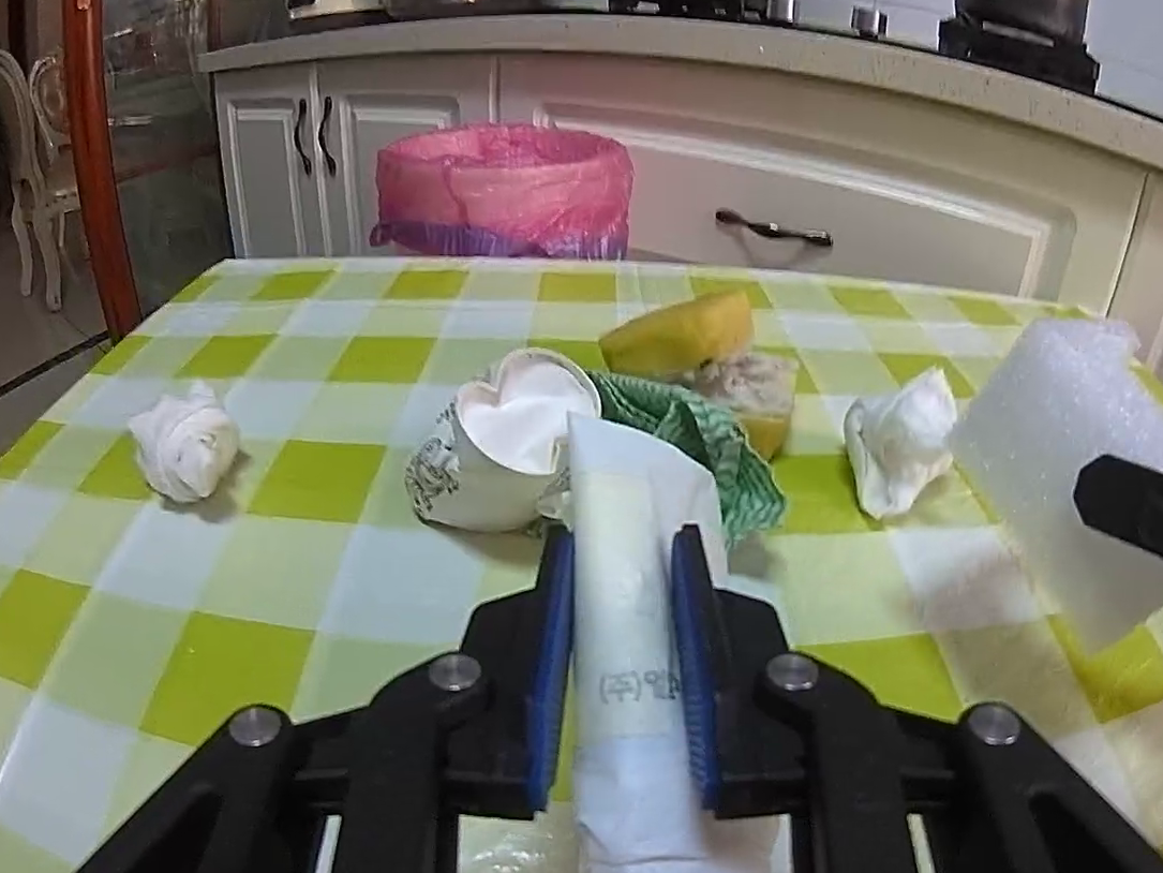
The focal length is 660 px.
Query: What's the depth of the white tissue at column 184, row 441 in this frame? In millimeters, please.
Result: Estimated at 241 millimeters.
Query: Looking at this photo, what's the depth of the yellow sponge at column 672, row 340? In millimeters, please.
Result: 295 millimeters, roughly.
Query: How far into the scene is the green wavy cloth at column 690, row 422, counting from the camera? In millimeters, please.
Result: The green wavy cloth at column 690, row 422 sits about 260 millimeters away.
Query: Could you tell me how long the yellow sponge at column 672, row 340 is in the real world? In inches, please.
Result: I make the yellow sponge at column 672, row 340 about 2.9 inches.
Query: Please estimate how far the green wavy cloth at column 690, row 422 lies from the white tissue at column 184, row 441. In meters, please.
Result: That's roughly 0.218 meters.
